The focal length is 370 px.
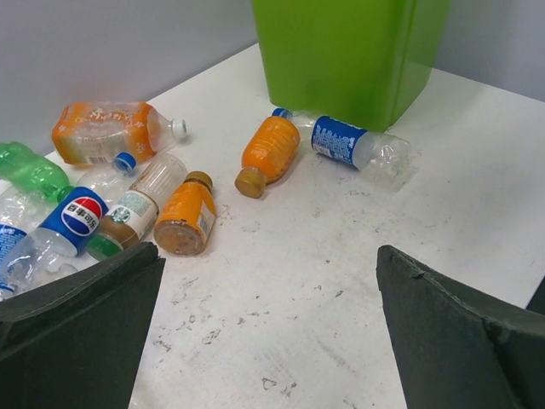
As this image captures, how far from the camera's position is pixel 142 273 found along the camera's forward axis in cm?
13.0

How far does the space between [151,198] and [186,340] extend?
193 millimetres

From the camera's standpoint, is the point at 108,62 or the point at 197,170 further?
the point at 108,62

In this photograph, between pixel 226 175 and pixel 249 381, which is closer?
pixel 249 381

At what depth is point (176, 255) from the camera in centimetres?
47.1

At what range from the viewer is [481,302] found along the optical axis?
8.5 centimetres

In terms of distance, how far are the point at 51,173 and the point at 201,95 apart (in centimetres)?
30.8

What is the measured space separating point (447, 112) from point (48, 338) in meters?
0.66

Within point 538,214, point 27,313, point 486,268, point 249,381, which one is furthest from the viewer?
point 538,214

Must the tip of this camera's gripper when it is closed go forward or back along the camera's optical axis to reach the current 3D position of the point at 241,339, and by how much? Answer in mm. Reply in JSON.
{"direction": "forward", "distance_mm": 239}

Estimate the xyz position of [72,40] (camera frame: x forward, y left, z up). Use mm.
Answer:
(593, 320, 262)

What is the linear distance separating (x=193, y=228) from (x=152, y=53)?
1.419 ft

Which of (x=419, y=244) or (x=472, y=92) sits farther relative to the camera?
(x=472, y=92)

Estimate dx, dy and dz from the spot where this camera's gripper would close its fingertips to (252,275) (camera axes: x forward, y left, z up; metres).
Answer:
(0.290, 0.021, -0.066)

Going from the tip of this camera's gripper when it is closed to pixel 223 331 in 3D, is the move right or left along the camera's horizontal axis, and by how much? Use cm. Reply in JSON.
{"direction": "left", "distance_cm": 5.0}

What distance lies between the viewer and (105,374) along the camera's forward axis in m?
0.10

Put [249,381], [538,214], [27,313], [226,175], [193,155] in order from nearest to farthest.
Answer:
[27,313] → [249,381] → [538,214] → [226,175] → [193,155]

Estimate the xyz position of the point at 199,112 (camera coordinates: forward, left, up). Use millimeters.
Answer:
(685, 134, 169)

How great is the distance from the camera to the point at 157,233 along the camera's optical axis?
17.43 inches

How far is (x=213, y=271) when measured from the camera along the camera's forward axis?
44.9cm

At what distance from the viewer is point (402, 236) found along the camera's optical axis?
455 millimetres

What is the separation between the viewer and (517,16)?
615mm

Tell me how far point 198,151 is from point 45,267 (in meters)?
0.28

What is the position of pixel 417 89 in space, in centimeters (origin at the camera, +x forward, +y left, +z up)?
(62.9, -25.0, 19.8)

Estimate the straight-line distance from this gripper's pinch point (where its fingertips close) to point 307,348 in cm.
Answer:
26.2

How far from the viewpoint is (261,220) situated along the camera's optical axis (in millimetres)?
496

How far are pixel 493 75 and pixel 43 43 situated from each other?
0.79 metres
